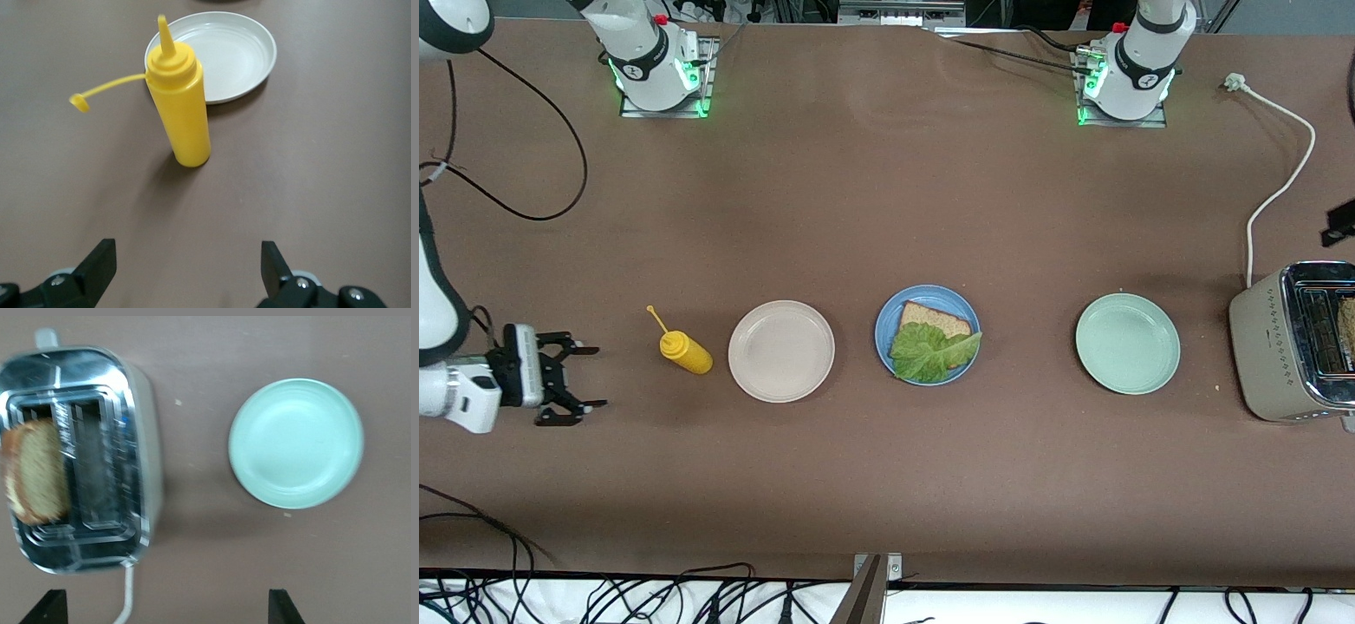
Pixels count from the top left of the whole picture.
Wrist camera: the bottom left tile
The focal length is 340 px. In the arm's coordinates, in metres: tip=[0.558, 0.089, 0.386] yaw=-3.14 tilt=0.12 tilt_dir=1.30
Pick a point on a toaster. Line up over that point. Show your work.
Toaster: pixel (137, 428)
Where the gripper would land: (192, 456)
Gap right in the picture ≈ -0.053 m
Gap up in the picture ≈ 0.061 m
Picture right, in the arm's axes = (cos(yaw), sin(yaw)) = (cos(-3.14), sin(-3.14)) = (-1.000, -0.002)
Picture up, in the arm's axes = (-sin(yaw), cos(yaw)) = (0.002, -1.000)
Move = gap right × picture right + gap up × picture up = -0.053 × (-1.000, -0.002) + 0.061 × (0.002, -1.000) = (0.053, -0.061) m
New position = tip + move = (0.558, 0.089) + (0.053, -0.061) = (0.611, 0.028) m
Length of the move = √(0.053² + (-0.061)²) = 0.081 m
Lined up before moving (within 0.02 m)? 0.081 ≥ 0.02, so no
